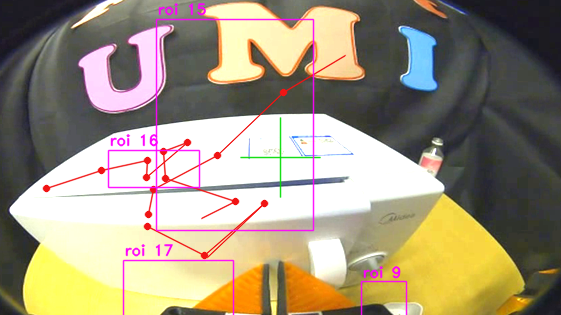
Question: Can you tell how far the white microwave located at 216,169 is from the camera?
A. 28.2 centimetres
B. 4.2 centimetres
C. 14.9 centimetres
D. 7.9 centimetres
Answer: C

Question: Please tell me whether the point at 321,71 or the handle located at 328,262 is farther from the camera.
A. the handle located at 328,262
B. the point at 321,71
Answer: B

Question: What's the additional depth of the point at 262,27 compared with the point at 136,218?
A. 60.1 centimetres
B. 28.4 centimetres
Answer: B

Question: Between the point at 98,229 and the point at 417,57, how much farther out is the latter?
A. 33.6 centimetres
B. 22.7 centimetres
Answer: A

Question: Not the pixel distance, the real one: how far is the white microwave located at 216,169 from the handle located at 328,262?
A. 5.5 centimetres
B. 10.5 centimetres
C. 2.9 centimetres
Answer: B

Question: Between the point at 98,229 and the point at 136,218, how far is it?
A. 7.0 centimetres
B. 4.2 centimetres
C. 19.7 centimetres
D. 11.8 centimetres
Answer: B

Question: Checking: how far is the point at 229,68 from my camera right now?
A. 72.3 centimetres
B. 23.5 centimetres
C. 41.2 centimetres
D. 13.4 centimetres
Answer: C

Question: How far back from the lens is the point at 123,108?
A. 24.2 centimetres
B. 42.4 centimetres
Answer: B

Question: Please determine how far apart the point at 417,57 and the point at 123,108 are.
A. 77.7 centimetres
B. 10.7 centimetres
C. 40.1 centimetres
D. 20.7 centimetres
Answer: A

